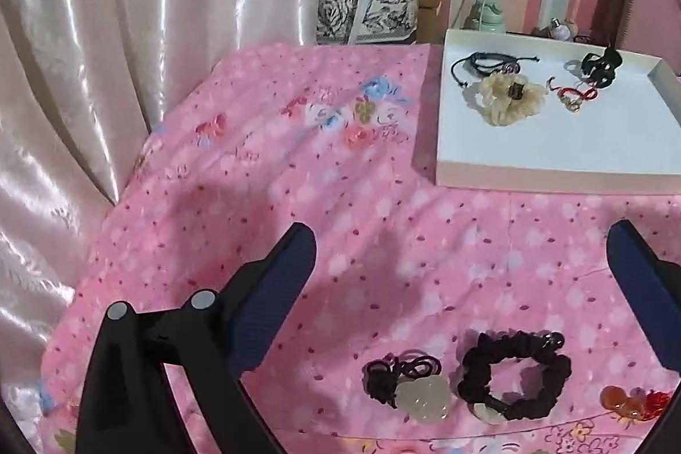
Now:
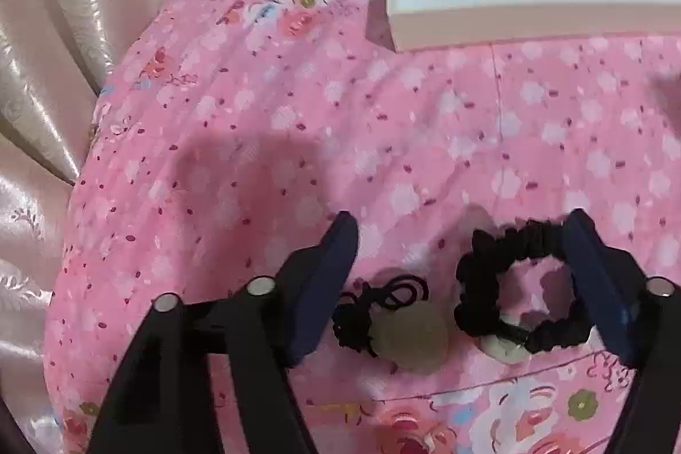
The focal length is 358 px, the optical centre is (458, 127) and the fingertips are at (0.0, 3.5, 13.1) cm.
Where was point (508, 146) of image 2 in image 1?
[511, 276]
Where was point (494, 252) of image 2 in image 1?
[491, 349]
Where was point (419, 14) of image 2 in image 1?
[459, 164]
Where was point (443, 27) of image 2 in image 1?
[477, 176]
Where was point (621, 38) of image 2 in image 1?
[612, 198]
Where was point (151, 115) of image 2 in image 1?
[211, 176]
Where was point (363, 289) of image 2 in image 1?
[394, 362]
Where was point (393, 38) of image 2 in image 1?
[436, 176]
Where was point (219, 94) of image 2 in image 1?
[286, 185]
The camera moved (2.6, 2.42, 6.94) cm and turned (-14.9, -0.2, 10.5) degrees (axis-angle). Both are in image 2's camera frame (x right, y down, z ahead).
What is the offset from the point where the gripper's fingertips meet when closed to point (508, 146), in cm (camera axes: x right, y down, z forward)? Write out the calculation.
Match in image 1: (511, 276)
Lens distortion: too large to triangulate
Estimated depth ≈ 19.1 cm
Right of the camera = (x - centre x) × depth / focal length = (508 - 458) × 19.1 / 358 = 2.7 cm
Down from the camera = (y - centre y) × depth / focal length = (146 - 127) × 19.1 / 358 = 1.0 cm
From the fingertips = (right, down, depth) - fingertips = (2.7, 1.0, 19.1) - (0.0, 3.5, 13.1) = (2.7, -2.5, 6.0) cm
Would closing now pinch that exact spot? no
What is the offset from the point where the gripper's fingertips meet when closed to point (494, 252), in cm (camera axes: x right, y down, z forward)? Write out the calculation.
Match in image 1: (491, 349)
Lens distortion: too large to triangulate
Estimated depth ≈ 14.7 cm
Right of the camera ≈ 1.5 cm
Down from the camera ≈ 5.4 cm
From the fingertips = (right, down, depth) - fingertips = (1.5, 5.4, 14.7) - (0.0, 3.5, 13.1) = (1.5, 1.9, 1.6) cm
Would closing now pinch that exact spot? no
